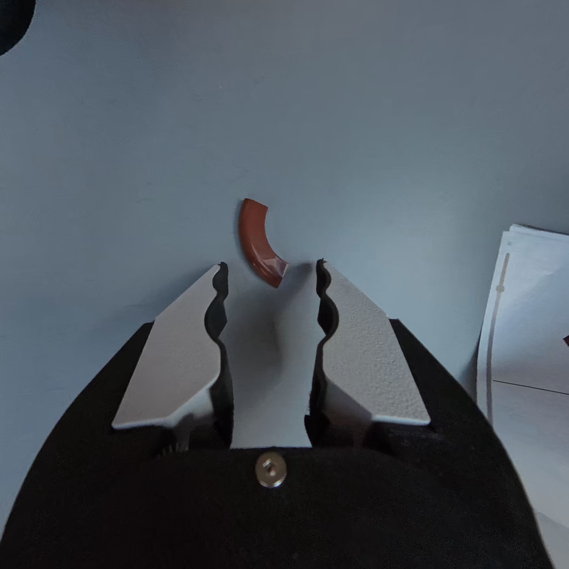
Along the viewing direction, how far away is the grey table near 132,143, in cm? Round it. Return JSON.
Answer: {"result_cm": 15}
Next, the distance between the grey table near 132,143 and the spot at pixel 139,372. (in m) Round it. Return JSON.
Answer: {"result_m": 0.14}
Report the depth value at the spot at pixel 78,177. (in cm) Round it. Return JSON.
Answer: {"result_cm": 15}
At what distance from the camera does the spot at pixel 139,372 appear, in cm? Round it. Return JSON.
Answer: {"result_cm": 7}
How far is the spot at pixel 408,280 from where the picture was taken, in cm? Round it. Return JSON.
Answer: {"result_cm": 17}
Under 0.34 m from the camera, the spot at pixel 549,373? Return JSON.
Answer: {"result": true}
